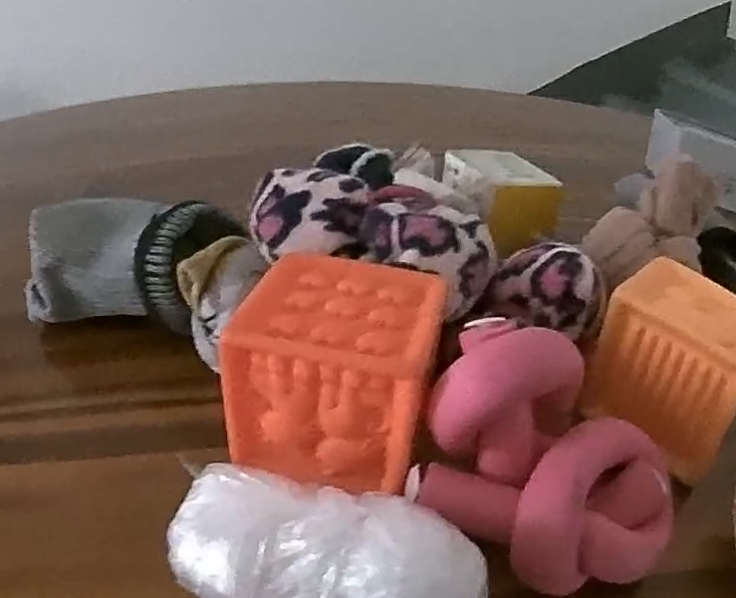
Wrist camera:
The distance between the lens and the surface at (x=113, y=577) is 0.143 meters.
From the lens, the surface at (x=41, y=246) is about 0.226 meters away.
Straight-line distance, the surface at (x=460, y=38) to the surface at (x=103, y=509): 1.903 meters.
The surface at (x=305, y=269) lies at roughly 0.190 meters from the camera.
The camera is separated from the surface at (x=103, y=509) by 0.163 meters.
